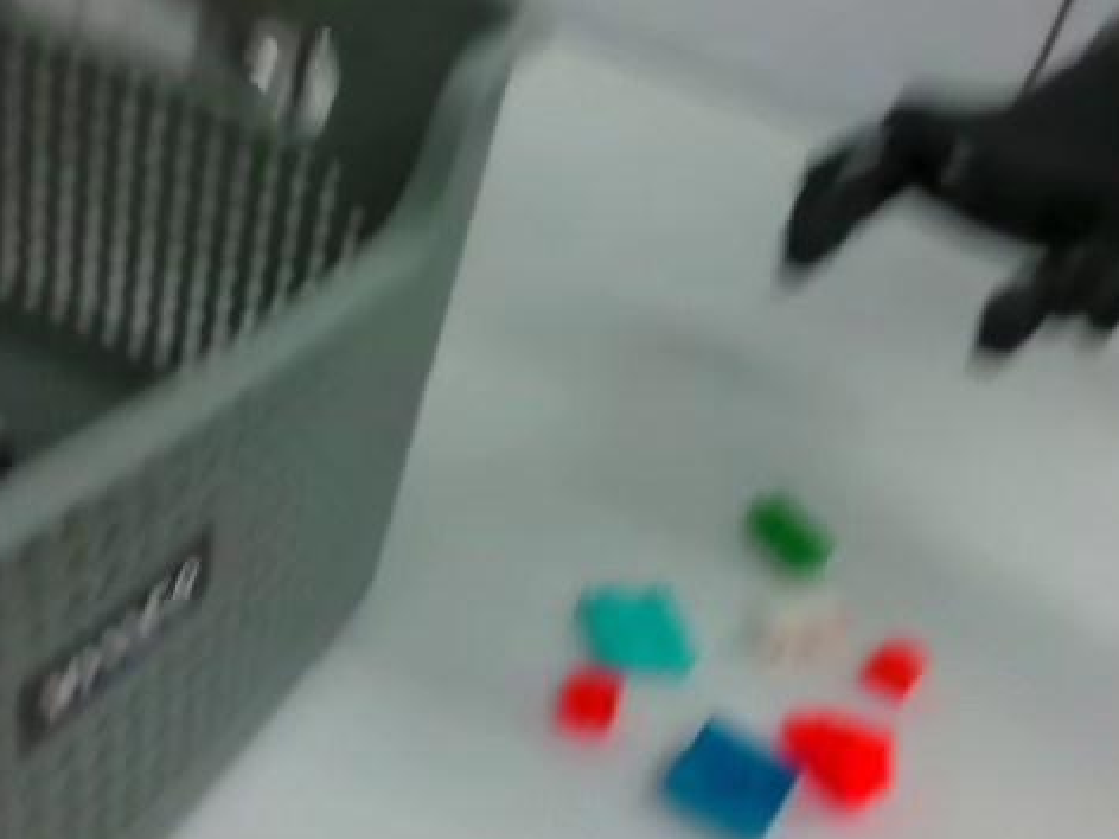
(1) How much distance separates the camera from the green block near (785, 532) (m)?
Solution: approximately 0.515 metres
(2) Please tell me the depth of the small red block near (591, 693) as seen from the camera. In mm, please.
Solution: approximately 428 millimetres
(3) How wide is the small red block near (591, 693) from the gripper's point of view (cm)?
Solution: approximately 1.7 centimetres
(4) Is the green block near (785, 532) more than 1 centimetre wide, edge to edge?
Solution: yep
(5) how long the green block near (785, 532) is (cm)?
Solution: approximately 3.5 centimetres
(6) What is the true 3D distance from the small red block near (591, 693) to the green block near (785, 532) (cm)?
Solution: approximately 12.7 centimetres
